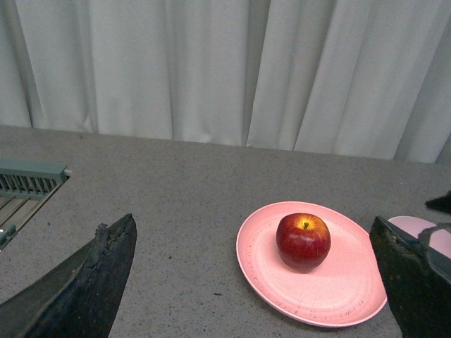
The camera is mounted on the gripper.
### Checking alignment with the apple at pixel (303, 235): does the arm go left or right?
Going by the photo, right.

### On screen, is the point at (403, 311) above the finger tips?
No.

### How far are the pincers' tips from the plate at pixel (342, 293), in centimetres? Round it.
Looks like 36 centimetres.

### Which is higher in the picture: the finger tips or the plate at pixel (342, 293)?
The finger tips are higher in the picture.

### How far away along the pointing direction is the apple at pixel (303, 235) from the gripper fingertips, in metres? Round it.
Looks like 0.21 metres.

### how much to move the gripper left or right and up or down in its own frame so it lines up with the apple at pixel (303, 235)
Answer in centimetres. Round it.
The gripper should go 10 centimetres to the right and 20 centimetres down.

